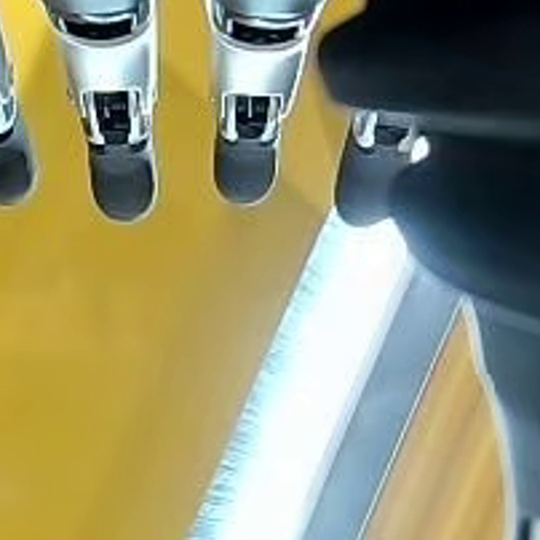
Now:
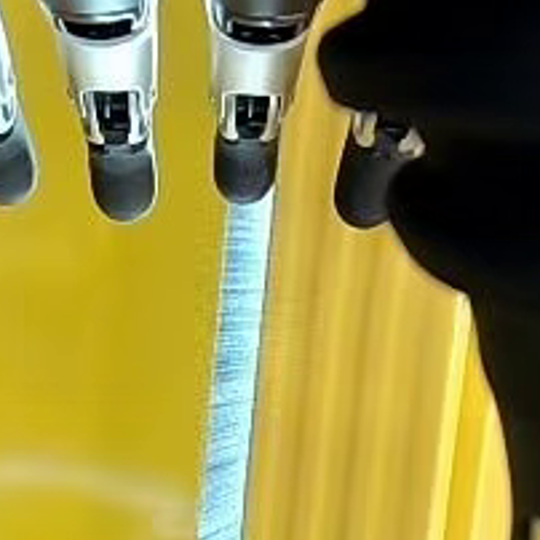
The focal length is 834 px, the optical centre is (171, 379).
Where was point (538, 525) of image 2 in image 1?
on the gripper
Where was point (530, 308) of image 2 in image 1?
on the gripper
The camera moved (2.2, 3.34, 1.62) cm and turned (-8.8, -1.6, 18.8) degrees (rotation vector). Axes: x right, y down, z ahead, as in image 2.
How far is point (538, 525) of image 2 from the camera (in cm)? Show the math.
In image 1: it moves with the camera, so can't triangulate
Estimated depth ≈ 7.0 cm
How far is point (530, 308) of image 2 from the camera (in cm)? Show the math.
In image 1: it moves with the camera, so can't triangulate
Estimated depth ≈ 5.8 cm
